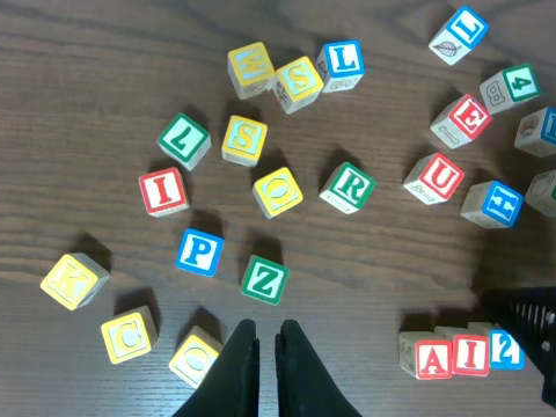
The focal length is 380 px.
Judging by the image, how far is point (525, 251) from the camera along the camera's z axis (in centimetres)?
34.7

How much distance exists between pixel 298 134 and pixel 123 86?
0.154 metres

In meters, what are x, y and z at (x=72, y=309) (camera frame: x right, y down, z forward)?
(-0.147, 0.073, 0.262)

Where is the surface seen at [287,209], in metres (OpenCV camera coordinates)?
(0.008, 0.000, 0.321)

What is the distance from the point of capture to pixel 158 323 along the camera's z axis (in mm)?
298

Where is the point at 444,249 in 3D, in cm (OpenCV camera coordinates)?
(14.6, 3.6, 33.7)

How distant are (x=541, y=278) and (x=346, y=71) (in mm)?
256

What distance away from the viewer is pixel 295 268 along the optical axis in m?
0.318

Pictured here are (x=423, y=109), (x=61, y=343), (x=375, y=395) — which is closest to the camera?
(x=61, y=343)

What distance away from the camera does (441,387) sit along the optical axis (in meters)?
0.324

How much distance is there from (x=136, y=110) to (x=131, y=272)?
5.32 inches

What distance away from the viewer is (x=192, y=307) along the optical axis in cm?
30.3

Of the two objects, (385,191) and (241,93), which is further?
(385,191)

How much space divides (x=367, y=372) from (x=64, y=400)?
24.3cm

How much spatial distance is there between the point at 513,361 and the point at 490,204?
12.6 centimetres

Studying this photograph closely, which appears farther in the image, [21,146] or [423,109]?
[423,109]

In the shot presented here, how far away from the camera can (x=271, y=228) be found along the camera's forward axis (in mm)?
318

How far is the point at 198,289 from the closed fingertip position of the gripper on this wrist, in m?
0.221

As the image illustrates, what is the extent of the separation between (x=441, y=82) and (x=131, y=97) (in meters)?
0.279

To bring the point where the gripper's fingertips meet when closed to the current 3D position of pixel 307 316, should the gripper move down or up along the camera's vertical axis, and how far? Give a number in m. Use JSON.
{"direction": "down", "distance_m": 0.056}

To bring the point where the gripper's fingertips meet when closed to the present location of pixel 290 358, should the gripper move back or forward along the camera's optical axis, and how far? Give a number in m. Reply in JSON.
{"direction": "back", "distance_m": 0.021}

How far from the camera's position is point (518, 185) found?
35.3 cm

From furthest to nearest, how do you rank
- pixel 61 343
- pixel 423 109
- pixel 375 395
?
pixel 423 109 → pixel 375 395 → pixel 61 343

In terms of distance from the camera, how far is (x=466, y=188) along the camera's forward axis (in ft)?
1.132

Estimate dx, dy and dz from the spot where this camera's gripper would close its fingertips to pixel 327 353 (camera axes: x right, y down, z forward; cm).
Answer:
(4.5, 8.7, 21.9)

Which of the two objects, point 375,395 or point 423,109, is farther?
point 423,109

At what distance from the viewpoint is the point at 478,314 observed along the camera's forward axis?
0.335m
